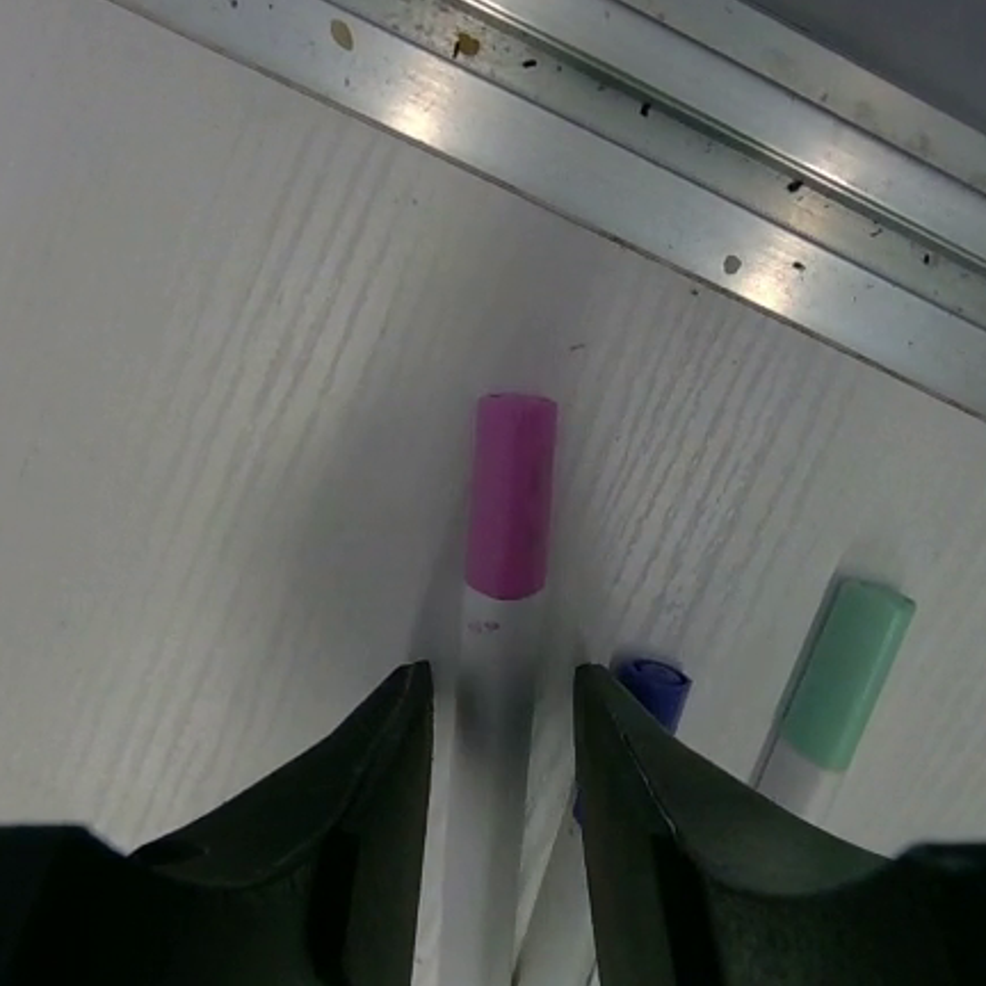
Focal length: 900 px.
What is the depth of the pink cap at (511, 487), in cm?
13.7
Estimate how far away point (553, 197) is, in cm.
14.1
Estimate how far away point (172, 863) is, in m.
0.074
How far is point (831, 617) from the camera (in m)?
0.152
